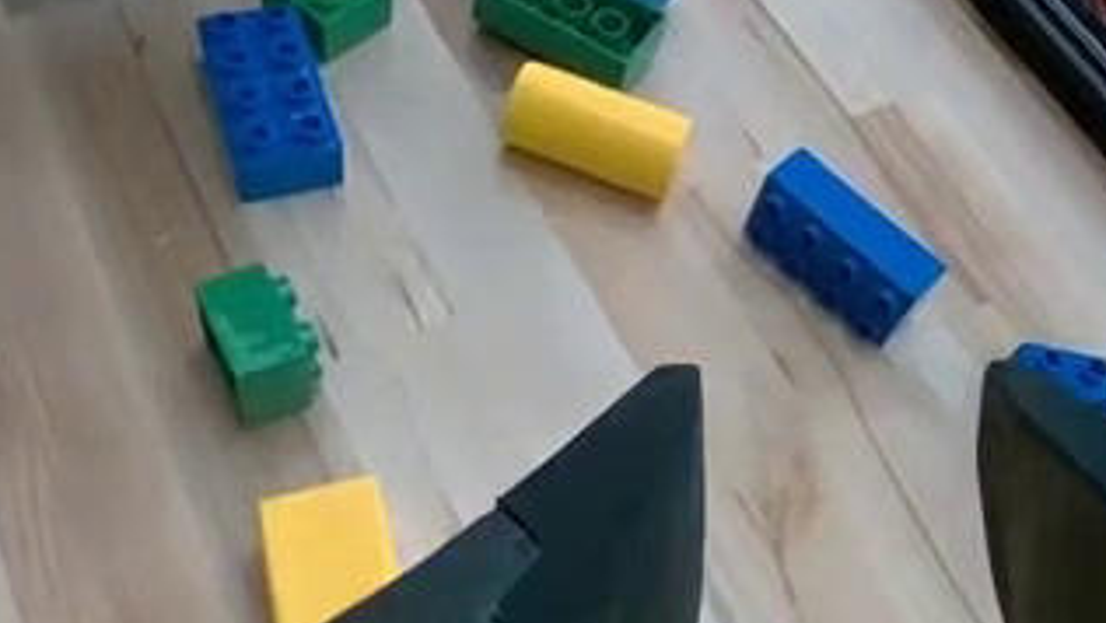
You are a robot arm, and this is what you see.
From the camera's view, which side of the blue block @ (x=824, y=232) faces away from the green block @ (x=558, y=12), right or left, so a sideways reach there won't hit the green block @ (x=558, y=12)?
Right.
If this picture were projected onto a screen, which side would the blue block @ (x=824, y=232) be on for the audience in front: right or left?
Right.
